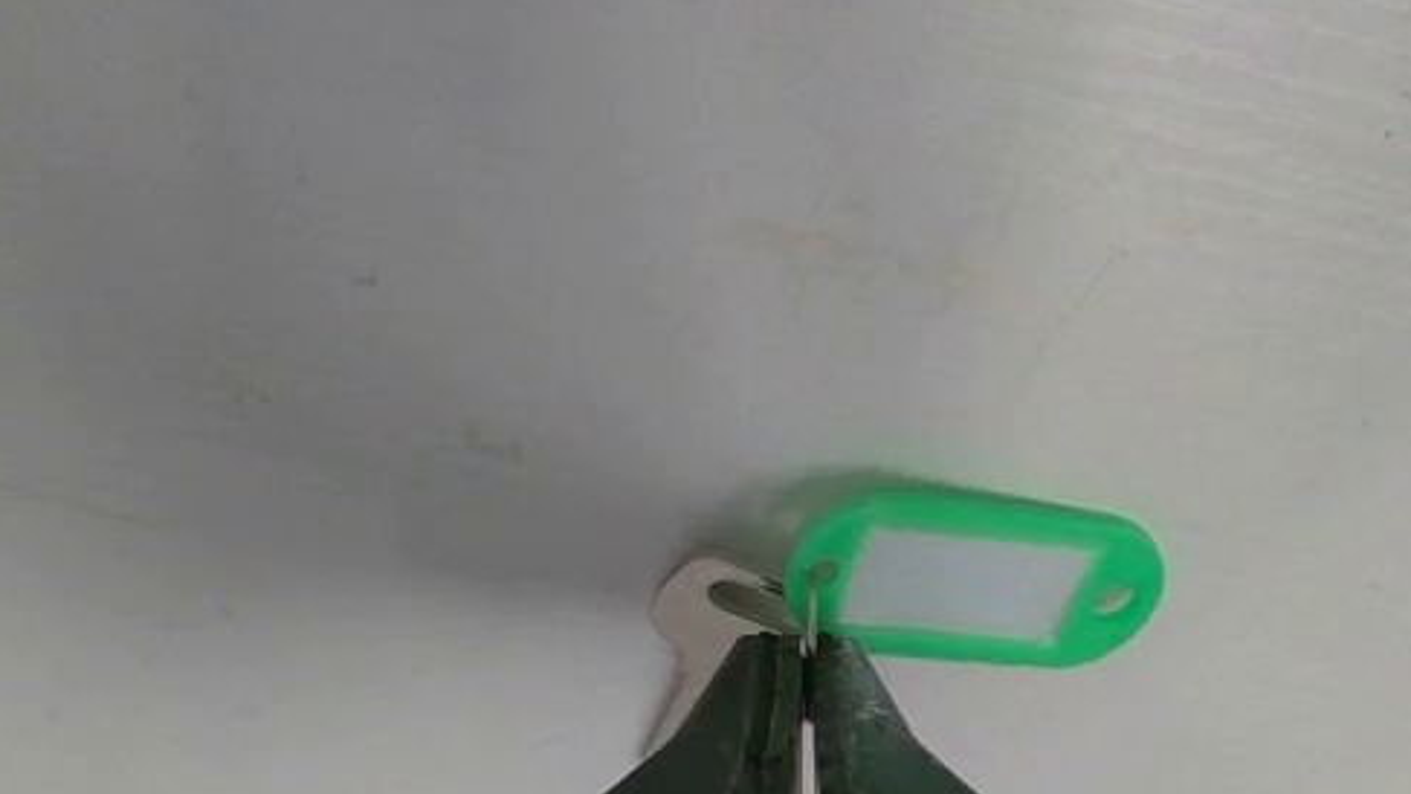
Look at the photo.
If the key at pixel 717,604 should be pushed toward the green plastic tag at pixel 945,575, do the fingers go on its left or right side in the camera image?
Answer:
left
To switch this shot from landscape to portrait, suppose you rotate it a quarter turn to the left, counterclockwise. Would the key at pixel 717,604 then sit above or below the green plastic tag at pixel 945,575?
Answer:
below
